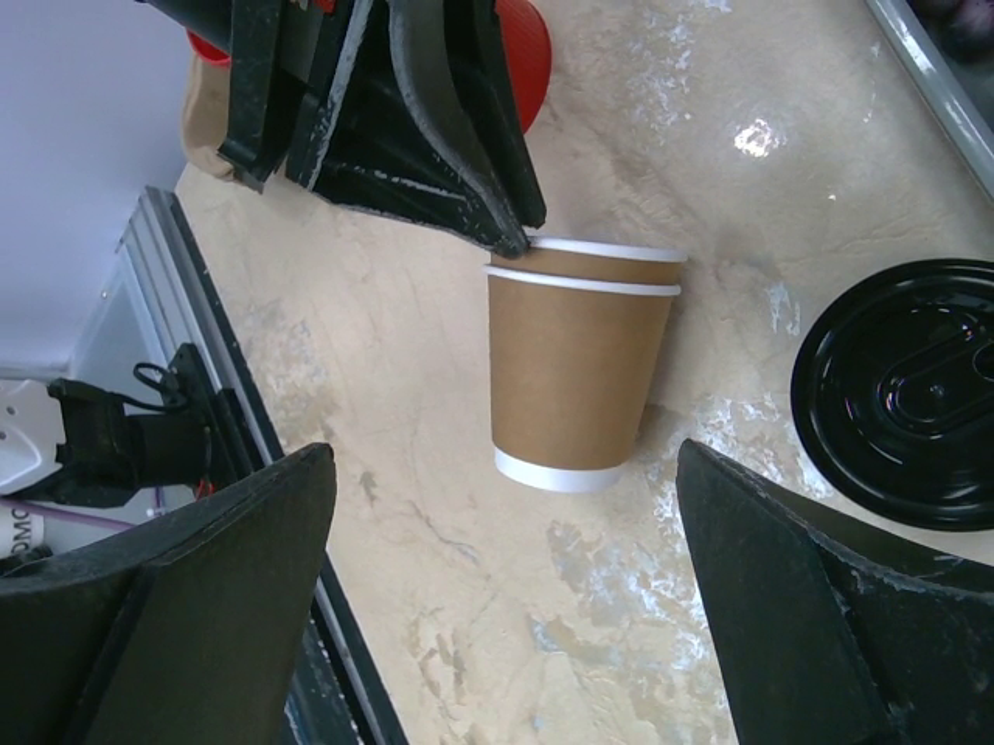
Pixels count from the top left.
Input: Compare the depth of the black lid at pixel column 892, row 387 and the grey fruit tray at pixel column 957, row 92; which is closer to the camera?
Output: grey fruit tray
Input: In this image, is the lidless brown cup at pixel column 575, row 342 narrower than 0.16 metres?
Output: yes
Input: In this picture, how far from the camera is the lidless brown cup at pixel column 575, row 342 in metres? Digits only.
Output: 0.239
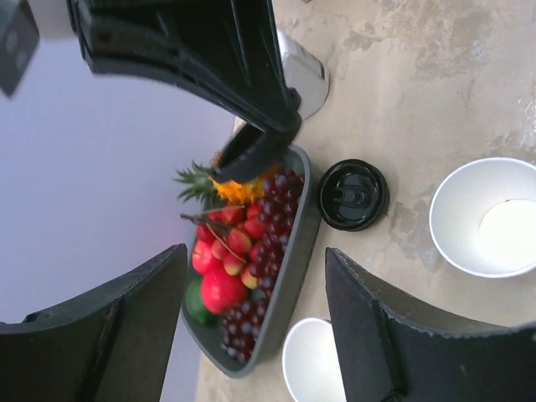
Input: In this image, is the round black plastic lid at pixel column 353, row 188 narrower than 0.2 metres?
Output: yes
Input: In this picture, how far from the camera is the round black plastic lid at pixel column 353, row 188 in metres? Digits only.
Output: 0.415
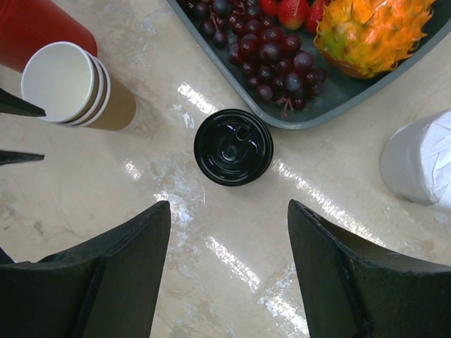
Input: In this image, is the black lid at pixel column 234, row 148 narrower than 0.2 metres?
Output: yes
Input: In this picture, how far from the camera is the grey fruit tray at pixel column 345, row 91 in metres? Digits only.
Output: 0.345
